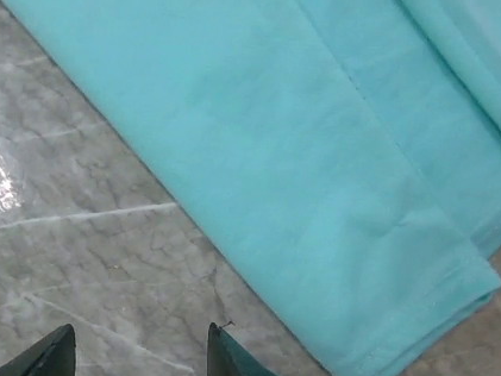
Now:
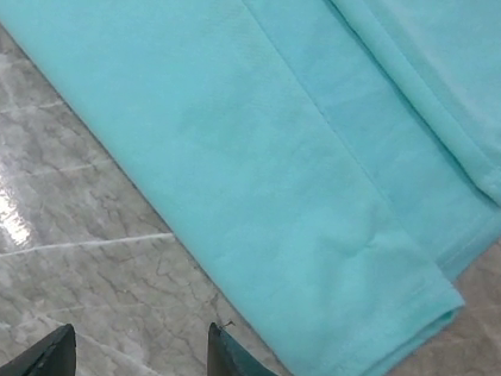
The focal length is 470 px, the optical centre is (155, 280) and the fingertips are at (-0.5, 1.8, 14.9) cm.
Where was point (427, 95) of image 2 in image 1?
[467, 55]
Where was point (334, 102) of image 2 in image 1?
[364, 65]
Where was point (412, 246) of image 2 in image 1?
[446, 223]
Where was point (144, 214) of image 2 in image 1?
[136, 184]
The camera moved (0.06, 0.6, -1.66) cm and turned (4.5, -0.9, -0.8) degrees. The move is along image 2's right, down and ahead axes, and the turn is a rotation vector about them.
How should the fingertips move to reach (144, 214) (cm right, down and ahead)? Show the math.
In image 1: (136, 184)
Lens distortion: small
Corrected for the turn = (136, 184) rotated by (-4.5, 0.9, 0.8) degrees = (145, 222)
Shift in y = 222 - 214 = 8 px, too small to triangulate
Depth by eye ≈ 24.3 cm
Right of the camera = (x - centre x) · depth / focal length = (144 - 155) · 24.3 / 470 = -0.6 cm
Down from the camera = (y - centre y) · depth / focal length = (214 - 280) · 24.3 / 470 = -3.4 cm
Offset = (right, down, depth) - fingertips = (-0.6, -3.4, 24.3) - (-0.5, 1.8, 14.9) = (-0.1, -5.2, 9.4) cm
Between the fingers? no
